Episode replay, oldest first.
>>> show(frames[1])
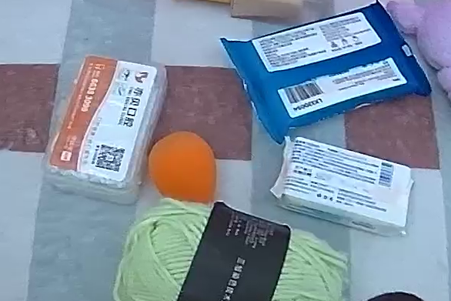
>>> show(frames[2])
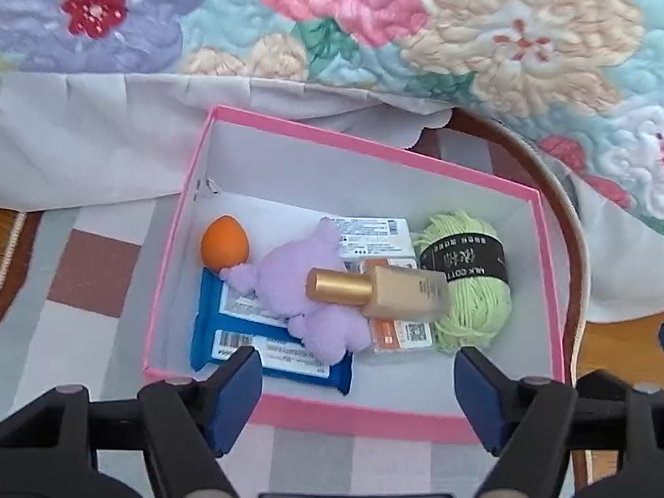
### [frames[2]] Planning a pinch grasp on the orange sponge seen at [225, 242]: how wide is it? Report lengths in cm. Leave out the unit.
4.0

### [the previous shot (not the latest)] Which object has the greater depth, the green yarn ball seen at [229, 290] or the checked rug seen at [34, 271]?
checked rug

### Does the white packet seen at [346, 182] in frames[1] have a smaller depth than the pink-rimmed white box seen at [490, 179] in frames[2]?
yes

